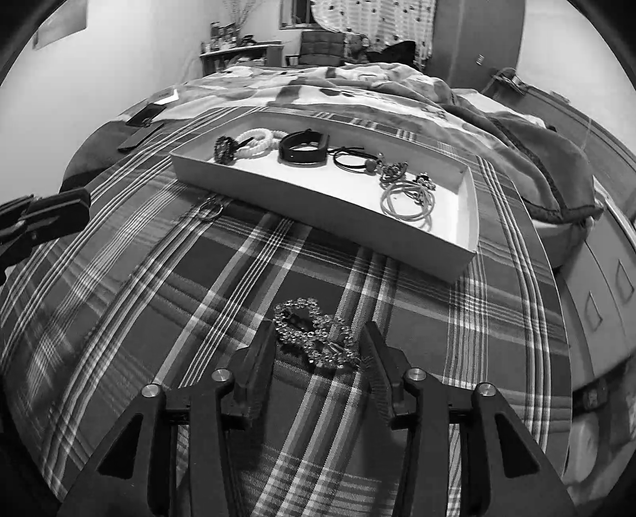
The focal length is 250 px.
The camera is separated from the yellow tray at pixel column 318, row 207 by 0.161 m.
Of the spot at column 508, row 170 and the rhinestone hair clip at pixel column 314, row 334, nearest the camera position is the rhinestone hair clip at pixel column 314, row 334.
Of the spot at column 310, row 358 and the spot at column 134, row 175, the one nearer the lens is the spot at column 310, row 358.
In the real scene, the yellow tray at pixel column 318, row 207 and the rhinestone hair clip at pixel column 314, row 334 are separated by 0.084 m, point to point.
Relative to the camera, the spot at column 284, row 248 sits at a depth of 0.165 m.
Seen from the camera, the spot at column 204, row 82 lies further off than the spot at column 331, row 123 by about 0.522 m.
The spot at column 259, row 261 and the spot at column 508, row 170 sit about 0.651 m from each other.
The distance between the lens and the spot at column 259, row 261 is 0.157 m.
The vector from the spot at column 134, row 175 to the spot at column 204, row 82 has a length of 0.936 m.
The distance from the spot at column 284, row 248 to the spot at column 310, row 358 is 0.078 m.
